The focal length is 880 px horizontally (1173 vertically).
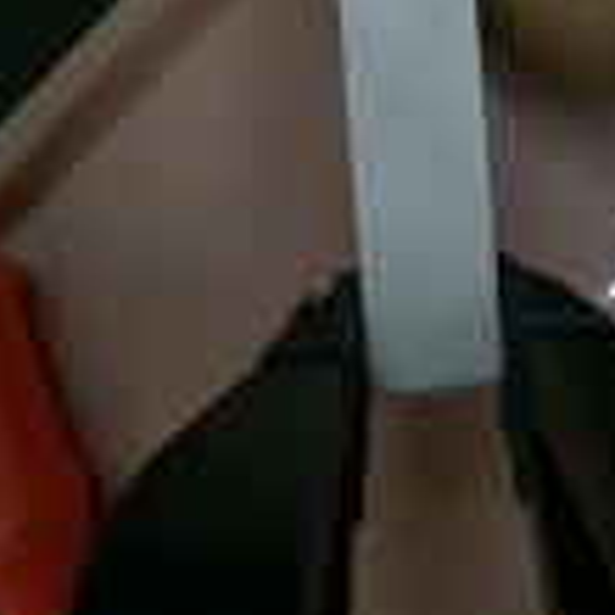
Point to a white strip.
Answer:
(405, 81)

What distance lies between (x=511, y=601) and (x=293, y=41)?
9.7cm

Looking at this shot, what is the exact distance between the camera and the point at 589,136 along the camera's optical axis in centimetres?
16.5

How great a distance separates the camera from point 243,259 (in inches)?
6.88

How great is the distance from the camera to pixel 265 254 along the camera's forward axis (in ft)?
0.572

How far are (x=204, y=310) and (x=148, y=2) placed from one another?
0.046 metres

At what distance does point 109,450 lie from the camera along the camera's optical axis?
0.182 metres

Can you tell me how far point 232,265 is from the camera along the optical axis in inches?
6.90

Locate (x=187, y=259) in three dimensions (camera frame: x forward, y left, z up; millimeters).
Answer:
(176, 23, 7)

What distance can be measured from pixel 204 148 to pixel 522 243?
6.4cm

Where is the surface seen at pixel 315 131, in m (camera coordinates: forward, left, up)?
(0.171, -0.002, 0.026)

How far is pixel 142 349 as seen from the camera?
0.587ft

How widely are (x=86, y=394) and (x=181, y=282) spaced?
26 millimetres

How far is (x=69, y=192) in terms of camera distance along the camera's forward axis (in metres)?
0.177

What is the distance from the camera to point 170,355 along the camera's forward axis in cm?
17.8
